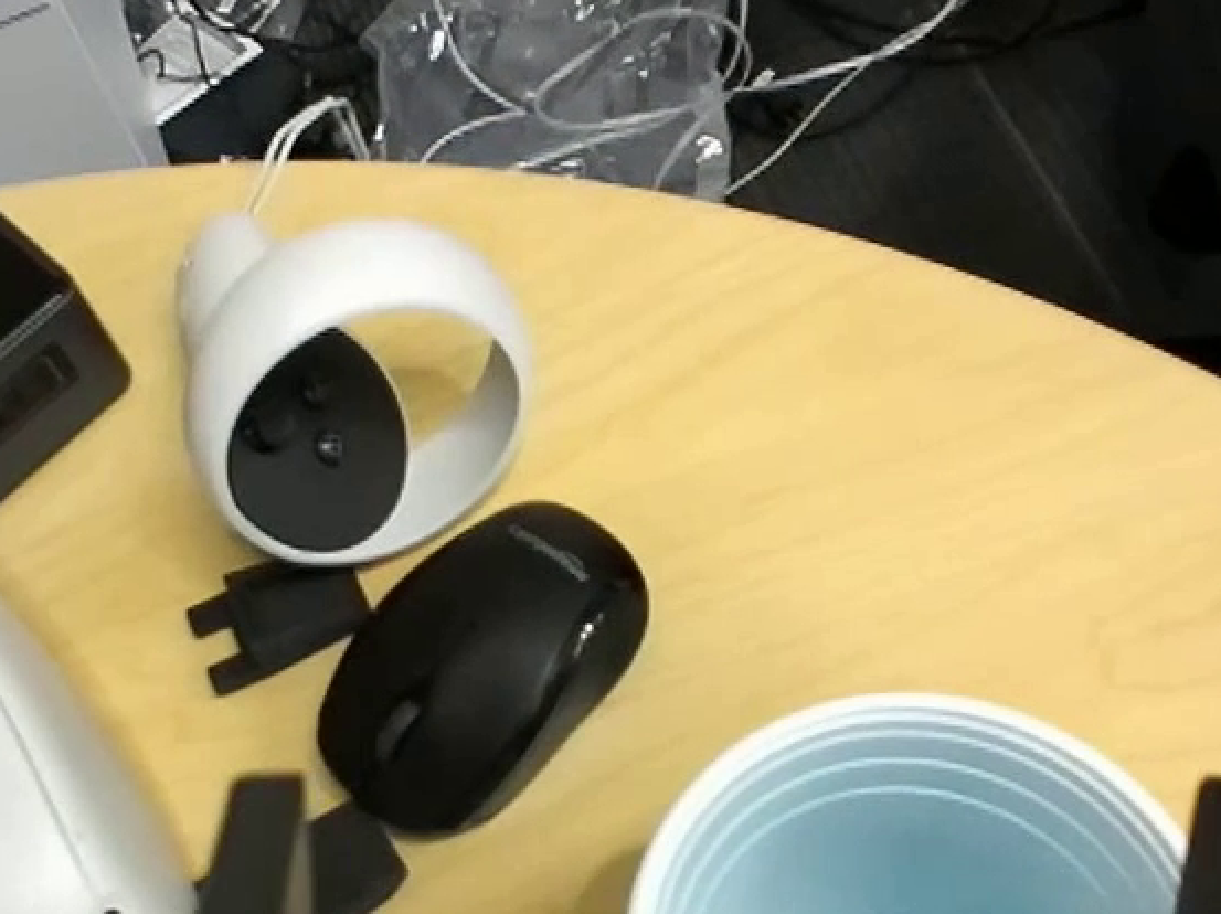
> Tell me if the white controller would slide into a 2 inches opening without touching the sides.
no
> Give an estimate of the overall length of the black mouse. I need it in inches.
around 4 inches
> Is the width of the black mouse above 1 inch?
yes
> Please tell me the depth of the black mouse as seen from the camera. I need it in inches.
around 16 inches
